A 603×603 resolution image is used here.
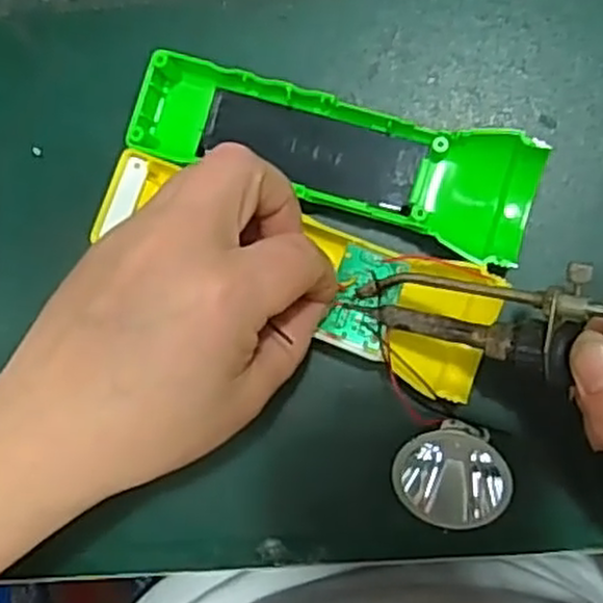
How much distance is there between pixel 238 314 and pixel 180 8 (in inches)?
6.67

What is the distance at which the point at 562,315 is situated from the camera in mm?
240

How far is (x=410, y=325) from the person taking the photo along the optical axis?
28.0cm

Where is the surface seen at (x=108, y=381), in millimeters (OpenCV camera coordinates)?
(-54, 22, 225)

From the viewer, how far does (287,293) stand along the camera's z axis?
0.240 m

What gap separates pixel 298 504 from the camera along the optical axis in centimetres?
32.8

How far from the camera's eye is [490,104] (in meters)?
0.315

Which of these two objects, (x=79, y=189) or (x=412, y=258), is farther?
(x=79, y=189)

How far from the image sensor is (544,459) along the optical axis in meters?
0.313

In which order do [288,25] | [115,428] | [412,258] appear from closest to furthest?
[115,428]
[412,258]
[288,25]

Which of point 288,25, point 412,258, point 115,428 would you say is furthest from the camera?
point 288,25

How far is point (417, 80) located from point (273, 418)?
0.505 ft

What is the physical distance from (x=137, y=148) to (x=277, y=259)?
110mm

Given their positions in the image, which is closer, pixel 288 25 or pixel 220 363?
pixel 220 363

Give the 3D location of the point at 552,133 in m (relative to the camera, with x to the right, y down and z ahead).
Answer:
(0.104, -0.070, 0.313)

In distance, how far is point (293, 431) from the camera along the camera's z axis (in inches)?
12.92

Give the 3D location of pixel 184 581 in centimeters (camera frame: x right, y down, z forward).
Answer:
(-6.4, 15.5, 44.4)

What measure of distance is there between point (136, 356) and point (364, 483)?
0.136 metres

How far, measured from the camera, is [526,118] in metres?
0.313

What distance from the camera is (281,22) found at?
32.8 centimetres

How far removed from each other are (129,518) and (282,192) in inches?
6.21

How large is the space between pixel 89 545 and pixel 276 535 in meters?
0.075
